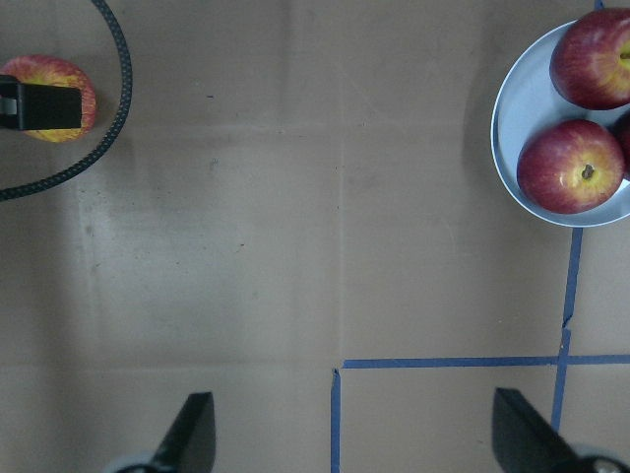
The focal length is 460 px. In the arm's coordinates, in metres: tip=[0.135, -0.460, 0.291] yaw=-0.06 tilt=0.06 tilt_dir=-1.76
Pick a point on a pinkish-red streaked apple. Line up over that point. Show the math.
Pinkish-red streaked apple: at (589, 69)
Going straight down, the gripper lands at: (332, 251)
Error right in the picture ≈ 0.198 m
Error up in the picture ≈ 0.154 m
Picture right, in the arm's axes = (cos(yaw), sin(yaw)) = (cos(-0.06), sin(-0.06)) = (0.998, -0.060)
Picture up, in the arm's axes = (-sin(yaw), cos(yaw)) = (0.060, 0.998)
Move = error right * picture right + error up * picture up = 0.198 * (0.998, -0.060) + 0.154 * (0.060, 0.998) = (0.207, 0.142) m
Target = tip + move = (0.135, -0.460) + (0.207, 0.142) = (0.342, -0.318) m
Distance to move = sqrt(0.207^2 + 0.142^2) = 0.251 m
Lined up already (within 0.02 m)? 0.251 >= 0.02, so no
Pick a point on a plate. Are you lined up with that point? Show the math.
Plate: at (528, 105)
Going straight down, the gripper lands at: (332, 251)
Error right in the picture ≈ 0.179 m
Error up in the picture ≈ 0.134 m
Picture right, in the arm's axes = (cos(yaw), sin(yaw)) = (cos(-0.06), sin(-0.06)) = (0.998, -0.060)
Picture up, in the arm's axes = (-sin(yaw), cos(yaw)) = (0.060, 0.998)
Move = error right * picture right + error up * picture up = 0.179 * (0.998, -0.060) + 0.134 * (0.060, 0.998) = (0.187, 0.123) m
Target = tip + move = (0.135, -0.460) + (0.187, 0.123) = (0.322, -0.337) m
Distance to move = sqrt(0.187^2 + 0.123^2) = 0.224 m
Lined up (within 0.02 m)? 0.224 >= 0.02, so no
